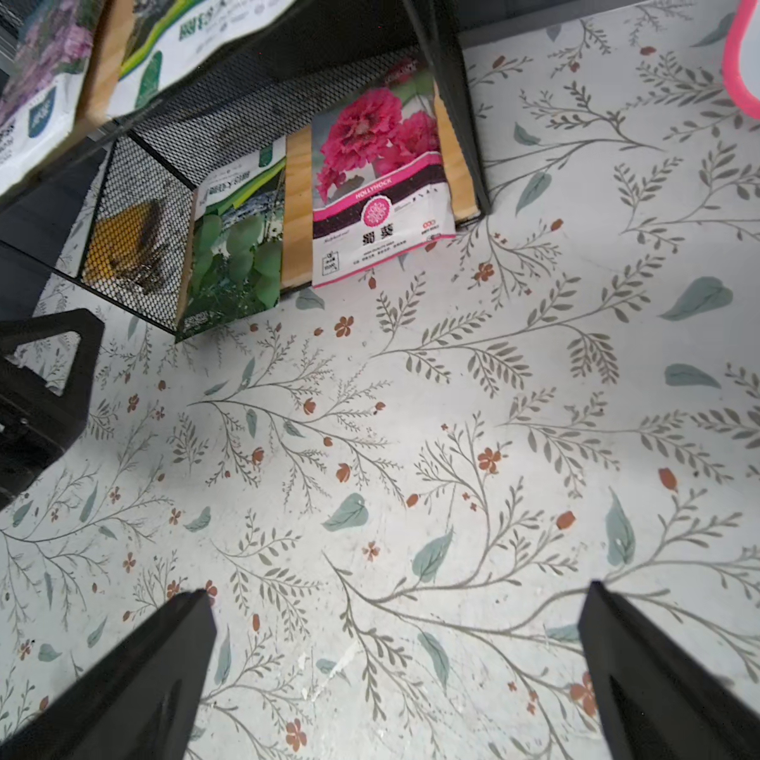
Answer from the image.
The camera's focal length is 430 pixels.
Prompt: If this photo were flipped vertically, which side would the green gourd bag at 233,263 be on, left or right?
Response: left

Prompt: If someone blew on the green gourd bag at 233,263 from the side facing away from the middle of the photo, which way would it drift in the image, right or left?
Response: right

